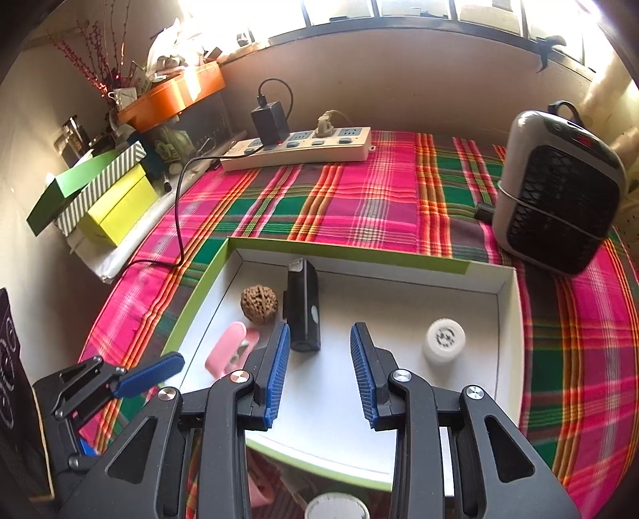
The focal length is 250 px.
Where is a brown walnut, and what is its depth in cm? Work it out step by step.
Location: (259, 302)
Edge pixels: (254, 286), (265, 324)
Size in pixels = √((265 - 254)² + (324 - 286)²) = 40 px
Physical size ≈ 3.0 cm
Distance from the camera = focal length · physical size / size in pixels = 250 · 3.0 / 40 = 18.8 cm
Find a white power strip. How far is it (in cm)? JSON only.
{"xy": [304, 149], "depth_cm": 32.6}
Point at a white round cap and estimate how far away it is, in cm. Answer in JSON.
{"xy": [443, 341], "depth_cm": 13.4}
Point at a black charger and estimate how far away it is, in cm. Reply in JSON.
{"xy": [270, 121], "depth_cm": 32.2}
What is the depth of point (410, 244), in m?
0.210
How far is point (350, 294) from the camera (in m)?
0.189
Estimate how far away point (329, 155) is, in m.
0.321
